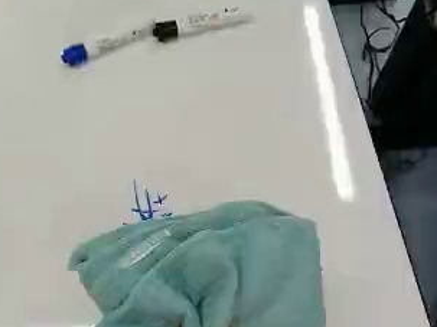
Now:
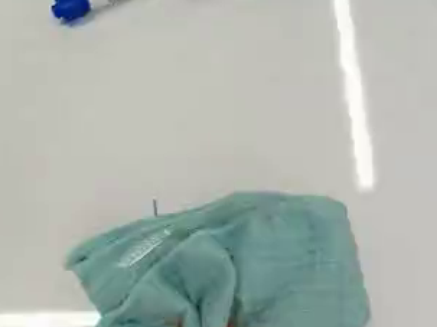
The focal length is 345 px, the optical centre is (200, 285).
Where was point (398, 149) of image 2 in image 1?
[296, 142]
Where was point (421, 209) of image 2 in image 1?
[311, 180]
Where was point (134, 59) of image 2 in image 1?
[118, 90]
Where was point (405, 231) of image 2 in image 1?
[300, 194]
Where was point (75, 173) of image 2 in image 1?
[80, 166]
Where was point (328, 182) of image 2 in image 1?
[249, 165]
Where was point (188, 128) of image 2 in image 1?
[155, 134]
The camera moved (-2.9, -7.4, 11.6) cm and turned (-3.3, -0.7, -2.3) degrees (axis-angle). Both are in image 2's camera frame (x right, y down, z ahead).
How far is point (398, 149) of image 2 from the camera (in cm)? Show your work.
In image 1: (296, 142)
Lens distortion: small
With the camera's turn undone = (296, 142) rotated by (3.3, 0.7, 2.3) degrees = (309, 122)
Shift in x = 309 - 398 = -89 px
Pixels from centre = 309 - 200 = 109 px
Depth = (focal length * move right - pixels from centre * move ahead) / shift = (345 * (-2.9) - 109 * 11.6) / (-89) = (-1000.5 - 1264.4) / (-89) = -2264.9 / (-89) = 25.4 cm
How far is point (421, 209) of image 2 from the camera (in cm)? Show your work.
In image 1: (311, 180)
Lens distortion: small
With the camera's turn undone = (311, 180) rotated by (3.3, 0.7, 2.3) degrees = (322, 162)
Shift in x = 322 - 421 = -99 px
Pixels from centre = 322 - 200 = 122 px
Depth = (focal length * move right - pixels from centre * move ahead) / shift = (345 * (-2.9) - 122 * 11.6) / (-99) = (-1000.5 - 1415.2) / (-99) = -2415.7 / (-99) = 24.4 cm
